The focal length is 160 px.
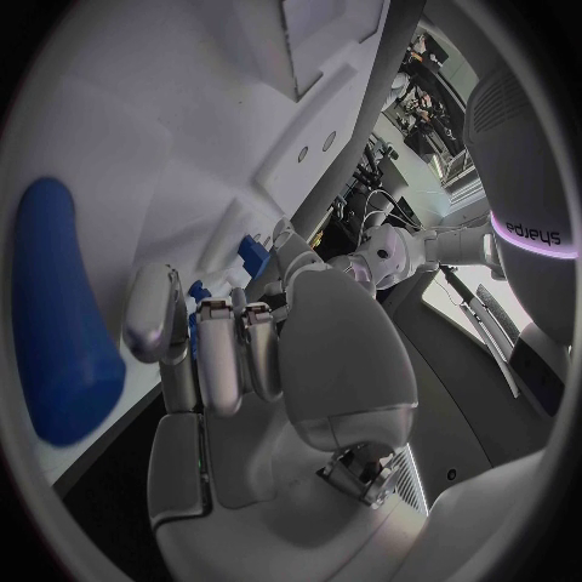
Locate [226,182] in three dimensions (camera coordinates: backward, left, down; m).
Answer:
(-0.081, 0.034, -0.049)

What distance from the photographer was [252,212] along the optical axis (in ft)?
0.409

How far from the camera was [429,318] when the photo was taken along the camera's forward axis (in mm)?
1547

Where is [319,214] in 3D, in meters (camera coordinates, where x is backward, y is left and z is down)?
(-0.535, -0.114, -0.211)

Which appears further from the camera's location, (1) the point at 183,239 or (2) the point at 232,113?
(1) the point at 183,239

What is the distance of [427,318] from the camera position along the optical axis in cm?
158.8

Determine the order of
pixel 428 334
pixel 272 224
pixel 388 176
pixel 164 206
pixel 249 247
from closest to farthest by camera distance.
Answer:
1. pixel 164 206
2. pixel 249 247
3. pixel 272 224
4. pixel 388 176
5. pixel 428 334

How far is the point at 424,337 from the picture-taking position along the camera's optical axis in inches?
57.95

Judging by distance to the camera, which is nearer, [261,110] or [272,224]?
[261,110]

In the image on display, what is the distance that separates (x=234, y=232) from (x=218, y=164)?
52mm

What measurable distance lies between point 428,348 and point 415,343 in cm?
22.1

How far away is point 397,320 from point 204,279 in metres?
2.683

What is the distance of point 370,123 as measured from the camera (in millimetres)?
287

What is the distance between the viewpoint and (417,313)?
179.4cm

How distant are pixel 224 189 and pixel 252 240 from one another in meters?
0.058

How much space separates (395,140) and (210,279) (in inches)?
134.75

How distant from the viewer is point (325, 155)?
169 millimetres

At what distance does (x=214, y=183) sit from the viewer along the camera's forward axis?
7.4 centimetres

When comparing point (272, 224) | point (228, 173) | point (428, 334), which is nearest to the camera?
point (228, 173)

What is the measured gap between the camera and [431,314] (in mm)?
1555

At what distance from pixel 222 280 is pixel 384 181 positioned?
1.620 meters

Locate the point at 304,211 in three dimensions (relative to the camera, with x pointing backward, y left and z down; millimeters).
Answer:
(-334, -40, -136)

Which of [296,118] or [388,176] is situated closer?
[296,118]
